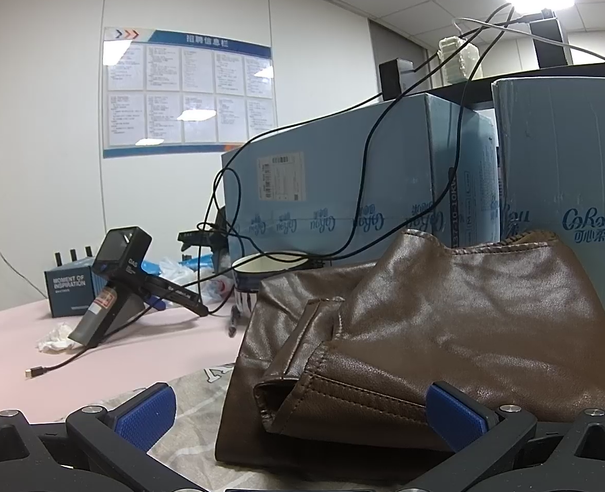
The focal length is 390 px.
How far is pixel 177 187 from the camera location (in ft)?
6.971

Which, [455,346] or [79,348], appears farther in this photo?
[79,348]

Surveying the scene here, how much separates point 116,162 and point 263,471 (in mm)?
2024

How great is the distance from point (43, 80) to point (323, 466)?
7.126 ft

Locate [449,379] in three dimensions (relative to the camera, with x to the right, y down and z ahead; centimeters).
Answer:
(7.2, 6.3, 17.0)

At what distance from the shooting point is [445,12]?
9.720 ft

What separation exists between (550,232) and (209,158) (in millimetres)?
2178

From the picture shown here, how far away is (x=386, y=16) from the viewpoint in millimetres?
3165

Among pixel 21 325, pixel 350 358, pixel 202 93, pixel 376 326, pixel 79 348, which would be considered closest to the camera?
pixel 350 358

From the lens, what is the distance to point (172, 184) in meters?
2.106

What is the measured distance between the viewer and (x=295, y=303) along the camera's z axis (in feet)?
0.969

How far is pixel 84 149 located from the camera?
68.67 inches

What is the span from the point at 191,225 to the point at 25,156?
1.044m

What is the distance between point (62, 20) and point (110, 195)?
3.571 ft

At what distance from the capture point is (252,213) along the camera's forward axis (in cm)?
67.7

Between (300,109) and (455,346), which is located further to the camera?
(300,109)

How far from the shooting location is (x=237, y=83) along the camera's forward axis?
7.757ft

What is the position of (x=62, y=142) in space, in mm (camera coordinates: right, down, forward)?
(-1222, -569, 1662)

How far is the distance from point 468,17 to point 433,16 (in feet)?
1.134

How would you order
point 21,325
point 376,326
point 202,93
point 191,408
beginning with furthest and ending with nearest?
1. point 202,93
2. point 21,325
3. point 191,408
4. point 376,326

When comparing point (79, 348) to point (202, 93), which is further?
point (202, 93)

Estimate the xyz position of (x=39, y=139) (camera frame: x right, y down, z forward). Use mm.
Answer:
(-1320, -578, 1575)

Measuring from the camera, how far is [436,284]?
0.260m
